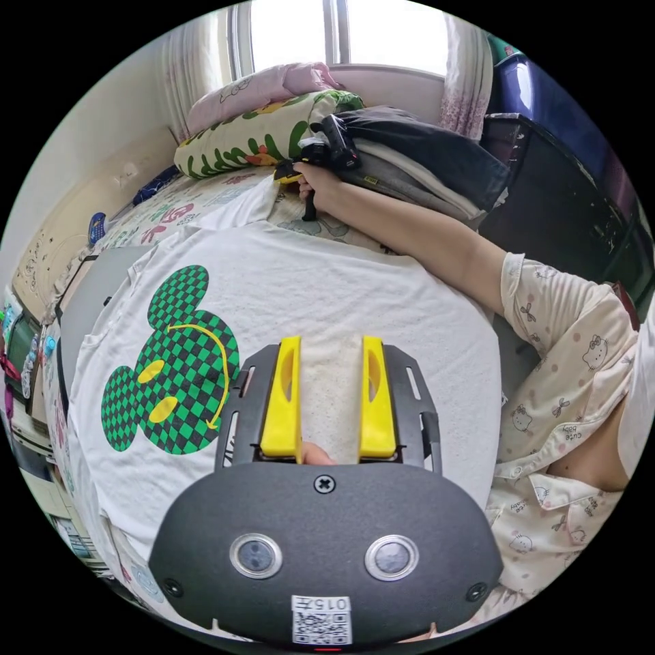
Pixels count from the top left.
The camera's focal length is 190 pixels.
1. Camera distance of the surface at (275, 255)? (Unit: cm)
43.6
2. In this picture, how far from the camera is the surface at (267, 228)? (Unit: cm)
51.4
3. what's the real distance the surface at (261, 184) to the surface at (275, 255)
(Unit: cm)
56.8
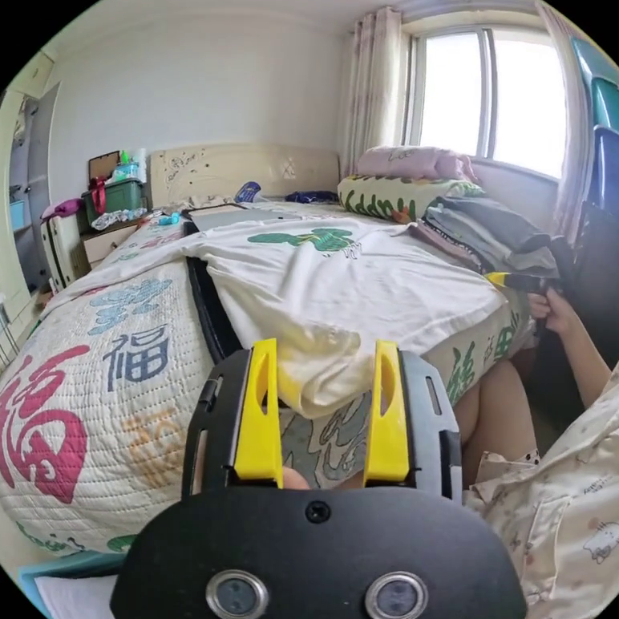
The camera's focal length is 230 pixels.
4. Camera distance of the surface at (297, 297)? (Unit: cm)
47.5
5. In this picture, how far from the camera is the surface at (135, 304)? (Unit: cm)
48.3
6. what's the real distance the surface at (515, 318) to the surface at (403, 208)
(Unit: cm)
142.5
